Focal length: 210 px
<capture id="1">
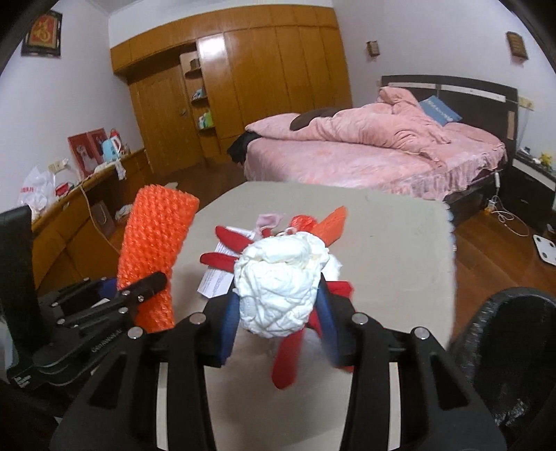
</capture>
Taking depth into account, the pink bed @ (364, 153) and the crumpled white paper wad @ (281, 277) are 961 millimetres apart.
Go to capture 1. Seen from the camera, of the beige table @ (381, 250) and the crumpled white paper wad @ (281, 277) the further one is the beige table.
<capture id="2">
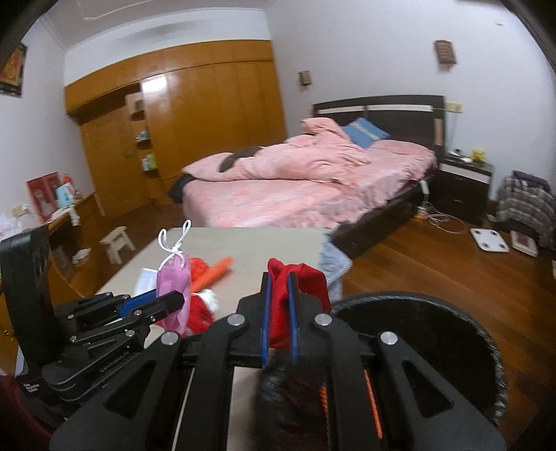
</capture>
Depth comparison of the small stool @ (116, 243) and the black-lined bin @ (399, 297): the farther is the small stool.
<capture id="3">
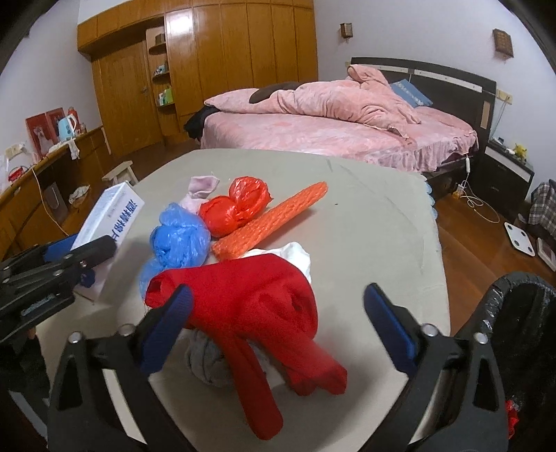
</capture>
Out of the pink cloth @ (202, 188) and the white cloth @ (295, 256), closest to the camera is the white cloth.
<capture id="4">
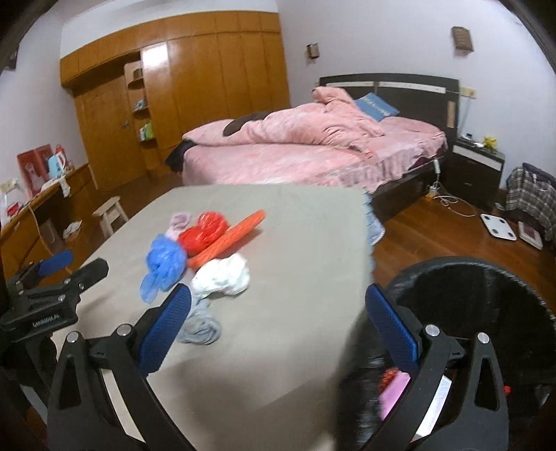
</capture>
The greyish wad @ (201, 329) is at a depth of 184 millimetres.
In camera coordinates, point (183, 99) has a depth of 2424 millimetres.
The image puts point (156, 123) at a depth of 2396 millimetres.
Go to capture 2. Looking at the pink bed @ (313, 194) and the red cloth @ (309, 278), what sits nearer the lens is the red cloth.
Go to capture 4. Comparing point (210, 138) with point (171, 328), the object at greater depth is point (210, 138).
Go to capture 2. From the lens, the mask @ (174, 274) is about 168 millimetres away.
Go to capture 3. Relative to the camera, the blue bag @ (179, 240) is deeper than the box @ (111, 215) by 62 millimetres.
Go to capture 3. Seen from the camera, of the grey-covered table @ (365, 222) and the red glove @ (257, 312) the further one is the grey-covered table.
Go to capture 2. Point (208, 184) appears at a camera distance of 1477 millimetres.
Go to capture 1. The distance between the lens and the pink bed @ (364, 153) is 891 millimetres.
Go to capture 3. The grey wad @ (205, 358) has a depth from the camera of 103 millimetres.
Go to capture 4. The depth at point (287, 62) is 2845 millimetres.
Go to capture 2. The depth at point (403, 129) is 1727 millimetres.
